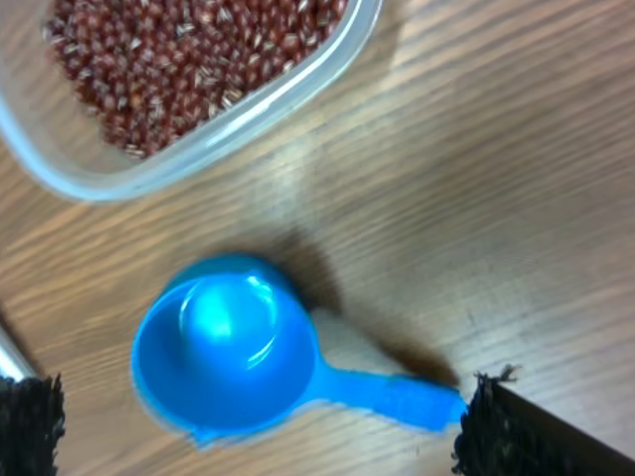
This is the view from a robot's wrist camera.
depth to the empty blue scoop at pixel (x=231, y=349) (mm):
253
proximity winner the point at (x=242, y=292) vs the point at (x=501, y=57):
point at (x=501, y=57)
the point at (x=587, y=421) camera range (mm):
249
